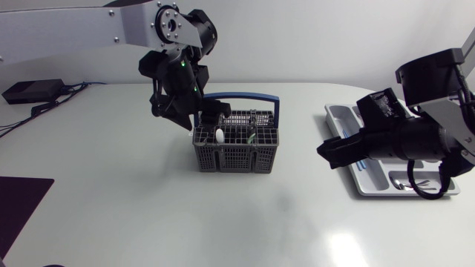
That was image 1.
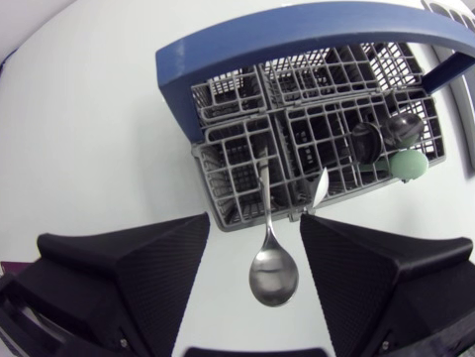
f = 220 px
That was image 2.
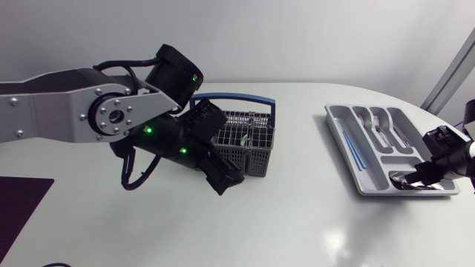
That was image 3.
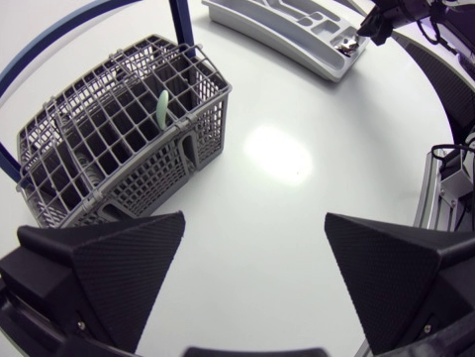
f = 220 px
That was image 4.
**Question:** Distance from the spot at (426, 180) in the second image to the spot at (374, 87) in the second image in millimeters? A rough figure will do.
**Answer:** 226 mm.

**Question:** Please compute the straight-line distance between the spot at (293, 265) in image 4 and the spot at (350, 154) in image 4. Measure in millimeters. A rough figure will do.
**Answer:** 192 mm.

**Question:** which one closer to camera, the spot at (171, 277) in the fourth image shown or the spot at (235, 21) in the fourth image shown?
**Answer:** The spot at (171, 277) in the fourth image shown.

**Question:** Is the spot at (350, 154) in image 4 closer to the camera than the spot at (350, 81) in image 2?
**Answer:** No.

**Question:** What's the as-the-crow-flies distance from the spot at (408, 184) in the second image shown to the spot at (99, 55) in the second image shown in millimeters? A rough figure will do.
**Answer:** 538 mm.

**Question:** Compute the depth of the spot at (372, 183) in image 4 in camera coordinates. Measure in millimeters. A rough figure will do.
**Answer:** 305 mm.

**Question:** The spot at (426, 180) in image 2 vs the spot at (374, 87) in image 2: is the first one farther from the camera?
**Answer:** Yes.

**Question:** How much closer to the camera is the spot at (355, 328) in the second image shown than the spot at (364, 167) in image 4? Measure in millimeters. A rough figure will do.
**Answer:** 264 mm.

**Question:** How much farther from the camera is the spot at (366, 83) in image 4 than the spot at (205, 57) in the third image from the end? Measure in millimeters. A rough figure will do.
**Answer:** 340 mm.

